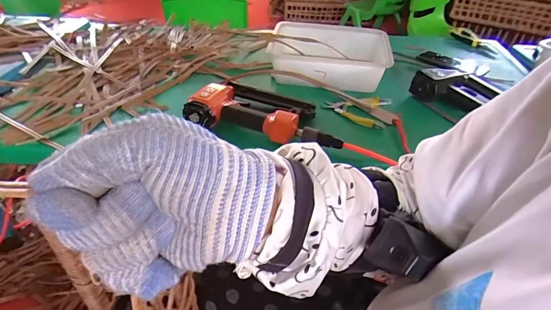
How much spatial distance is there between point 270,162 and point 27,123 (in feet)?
2.273

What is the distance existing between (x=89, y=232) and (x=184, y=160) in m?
0.049

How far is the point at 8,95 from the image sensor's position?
2.439 feet

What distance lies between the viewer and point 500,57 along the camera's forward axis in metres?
0.901

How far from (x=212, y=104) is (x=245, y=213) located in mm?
487

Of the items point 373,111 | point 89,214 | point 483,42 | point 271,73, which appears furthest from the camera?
point 483,42

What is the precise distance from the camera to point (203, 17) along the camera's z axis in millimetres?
1238

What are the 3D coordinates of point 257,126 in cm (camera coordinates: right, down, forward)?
(-3.5, -5.3, 65.1)

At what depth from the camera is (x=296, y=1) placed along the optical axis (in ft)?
8.152

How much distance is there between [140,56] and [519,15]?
162.2 cm

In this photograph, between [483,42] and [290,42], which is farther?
[483,42]

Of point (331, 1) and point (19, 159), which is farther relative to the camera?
point (331, 1)

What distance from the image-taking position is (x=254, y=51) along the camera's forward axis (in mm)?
927

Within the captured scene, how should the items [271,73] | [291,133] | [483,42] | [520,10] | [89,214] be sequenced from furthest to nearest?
[520,10], [483,42], [271,73], [291,133], [89,214]

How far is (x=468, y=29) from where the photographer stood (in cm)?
172.4

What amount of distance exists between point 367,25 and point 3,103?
195.7cm

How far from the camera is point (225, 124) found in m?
0.653

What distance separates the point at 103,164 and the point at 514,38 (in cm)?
200.4

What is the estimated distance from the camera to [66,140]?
25.69 inches

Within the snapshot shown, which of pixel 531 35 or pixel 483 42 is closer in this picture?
pixel 483 42

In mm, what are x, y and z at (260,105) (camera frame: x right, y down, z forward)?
(-30, -103, 719)

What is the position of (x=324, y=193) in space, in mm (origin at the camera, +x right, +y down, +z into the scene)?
(29, 23, 206)

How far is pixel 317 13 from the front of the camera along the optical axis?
8.166 feet
